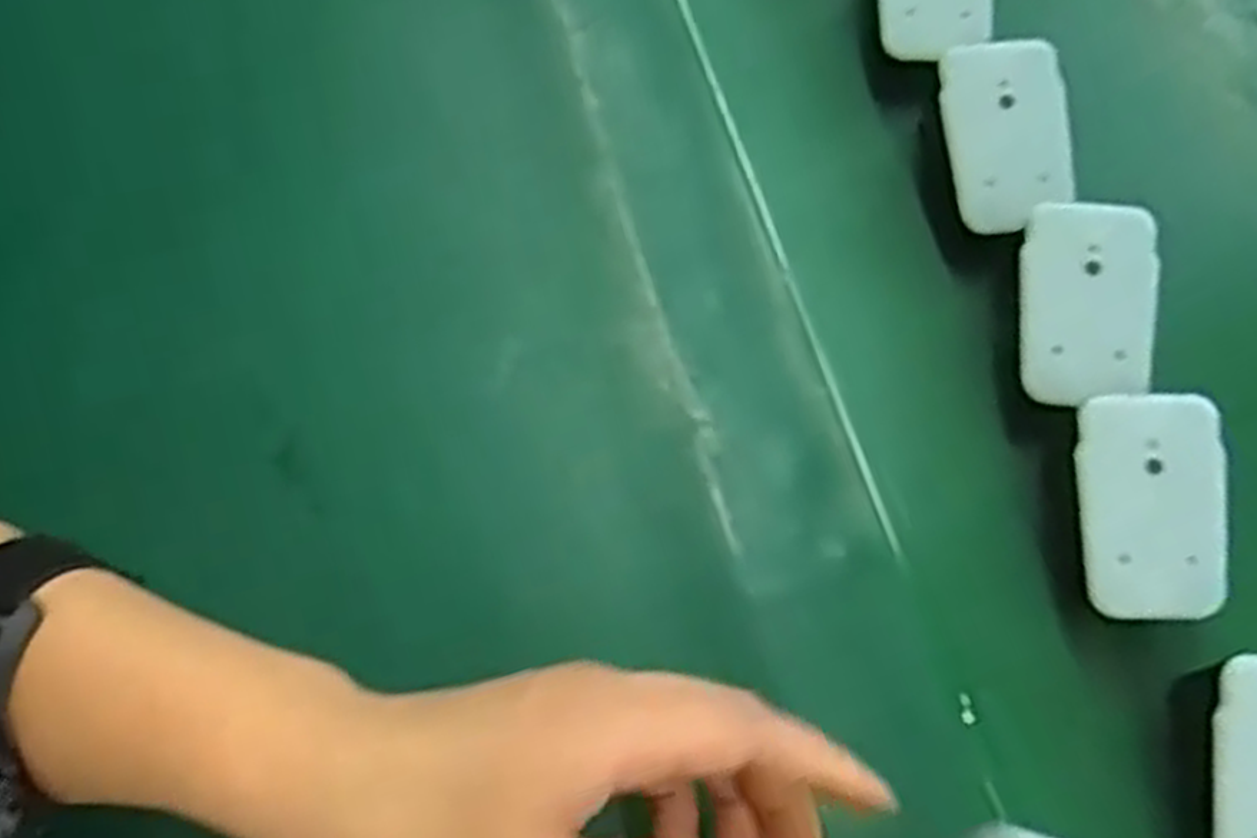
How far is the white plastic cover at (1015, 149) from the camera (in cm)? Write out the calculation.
Edges: (988, 42), (1017, 233)
Real span ≈ 6.9 cm
Span in pixels = √((1017 − 988)² + (233 − 42)²) = 193 px
Focal length ≈ 1140 px
Depth = focal length × real span / span in pixels = 1140 × 6.9 / 193 = 40.8 cm
